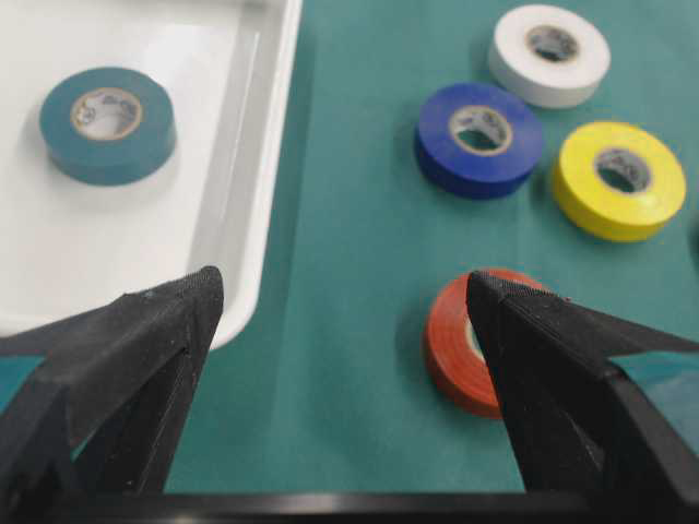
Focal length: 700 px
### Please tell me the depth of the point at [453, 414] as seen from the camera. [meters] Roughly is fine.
I'd say 0.34 m.

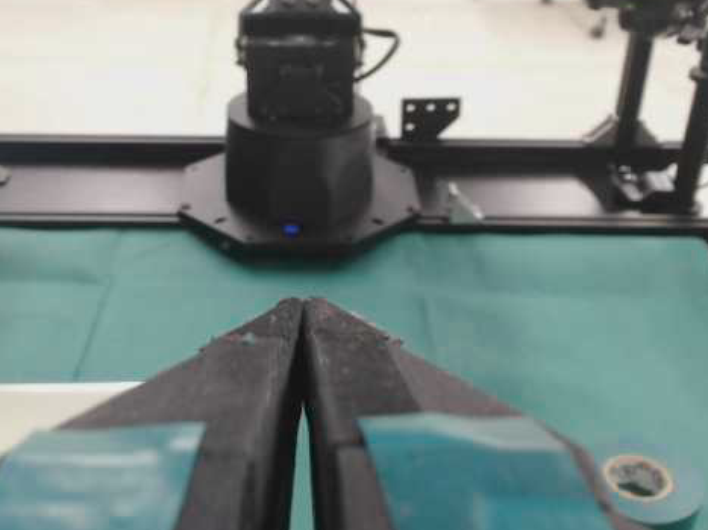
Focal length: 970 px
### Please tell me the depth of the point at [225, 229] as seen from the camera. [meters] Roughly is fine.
I'd say 0.76 m.

